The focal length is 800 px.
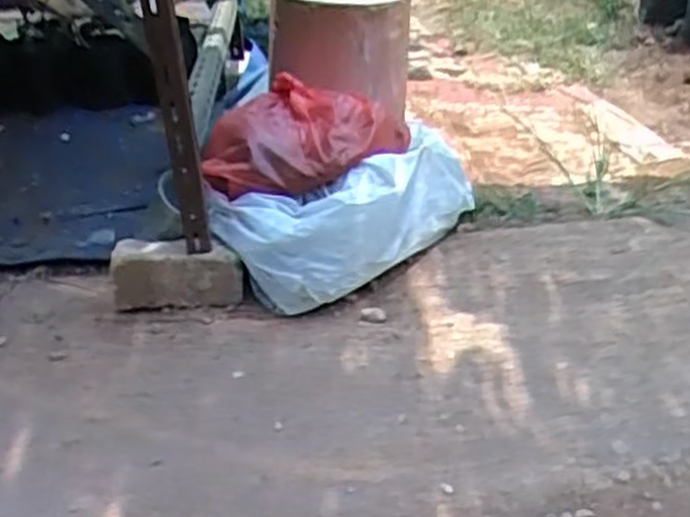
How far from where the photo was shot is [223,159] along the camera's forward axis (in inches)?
51.26

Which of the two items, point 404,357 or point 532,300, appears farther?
point 532,300

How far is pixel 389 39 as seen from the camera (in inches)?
62.95

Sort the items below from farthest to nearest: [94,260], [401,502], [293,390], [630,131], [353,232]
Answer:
1. [630,131]
2. [94,260]
3. [353,232]
4. [293,390]
5. [401,502]

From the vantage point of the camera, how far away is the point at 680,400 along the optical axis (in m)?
1.044

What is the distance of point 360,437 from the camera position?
0.984 meters

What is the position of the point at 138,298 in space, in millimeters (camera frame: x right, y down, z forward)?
(-322, 62, 1233)

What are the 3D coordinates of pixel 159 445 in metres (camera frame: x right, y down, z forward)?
(-0.233, 0.235, 0.993)

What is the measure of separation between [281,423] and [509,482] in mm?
285

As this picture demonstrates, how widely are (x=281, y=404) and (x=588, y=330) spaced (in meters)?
0.470

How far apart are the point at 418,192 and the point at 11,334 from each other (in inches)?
27.25

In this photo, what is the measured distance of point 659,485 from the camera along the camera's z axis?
928mm

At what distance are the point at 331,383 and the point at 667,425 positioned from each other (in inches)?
16.81

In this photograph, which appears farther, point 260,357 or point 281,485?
point 260,357

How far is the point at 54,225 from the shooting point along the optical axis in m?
1.579

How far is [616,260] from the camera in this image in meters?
1.355

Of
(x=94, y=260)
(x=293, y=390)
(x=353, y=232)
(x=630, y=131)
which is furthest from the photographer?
(x=630, y=131)

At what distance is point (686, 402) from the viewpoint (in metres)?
1.043

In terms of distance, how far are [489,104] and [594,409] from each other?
1428mm

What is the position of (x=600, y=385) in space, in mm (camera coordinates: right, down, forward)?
(341, 169, 1077)

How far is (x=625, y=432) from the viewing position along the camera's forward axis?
3.252 feet

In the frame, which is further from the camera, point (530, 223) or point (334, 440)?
point (530, 223)

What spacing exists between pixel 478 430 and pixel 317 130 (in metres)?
0.584
